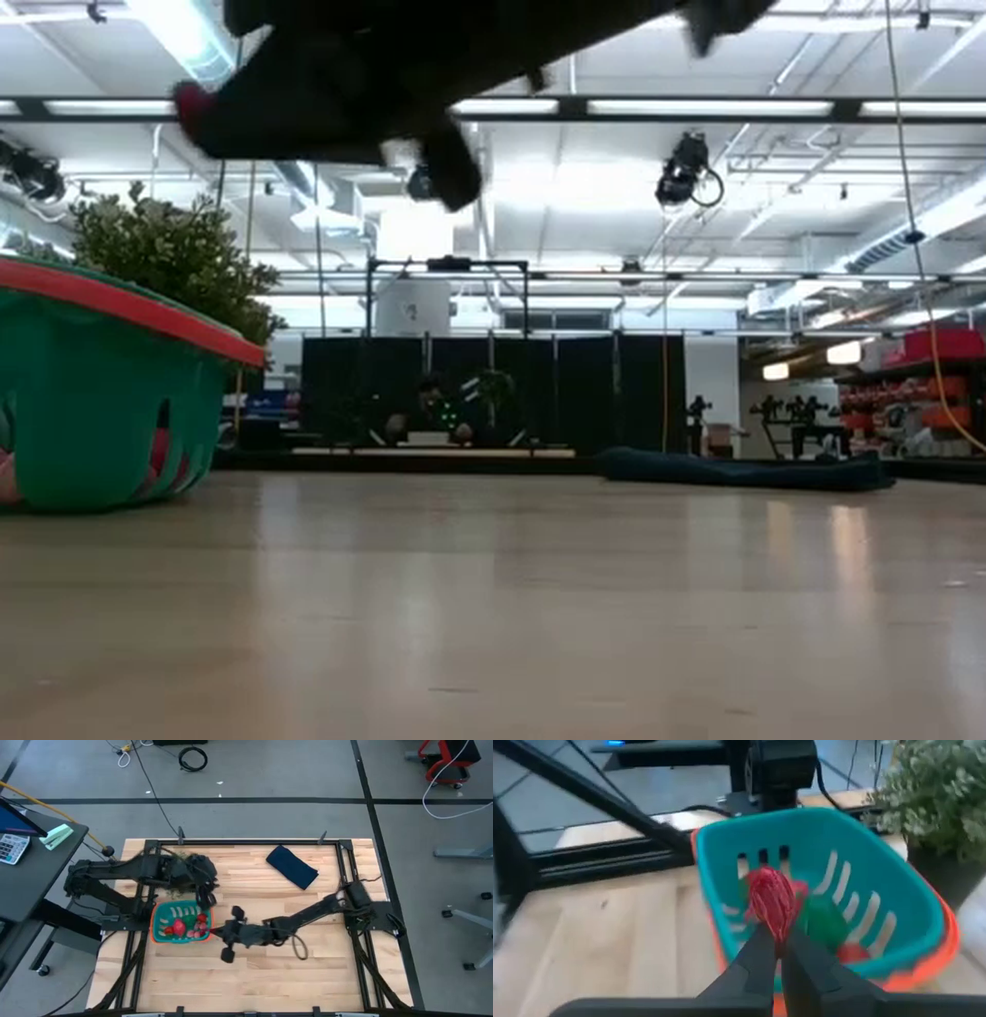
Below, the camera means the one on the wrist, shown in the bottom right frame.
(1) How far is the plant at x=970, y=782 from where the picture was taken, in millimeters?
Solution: Looking through the camera, the plant at x=970, y=782 is about 209 mm away.
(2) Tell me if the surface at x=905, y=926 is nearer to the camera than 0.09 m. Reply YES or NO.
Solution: NO
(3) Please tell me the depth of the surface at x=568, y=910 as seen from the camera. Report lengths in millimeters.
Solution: The range from the camera to the surface at x=568, y=910 is 382 mm.
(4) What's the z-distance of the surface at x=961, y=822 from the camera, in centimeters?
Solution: The range from the camera to the surface at x=961, y=822 is 22.3 cm.
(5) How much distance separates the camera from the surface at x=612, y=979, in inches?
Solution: In this image, the depth of the surface at x=612, y=979 is roughly 11.5 in.
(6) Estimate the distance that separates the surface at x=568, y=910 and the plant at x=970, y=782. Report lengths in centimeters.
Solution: The 3D distance between the surface at x=568, y=910 and the plant at x=970, y=782 comes to 44.1 cm.
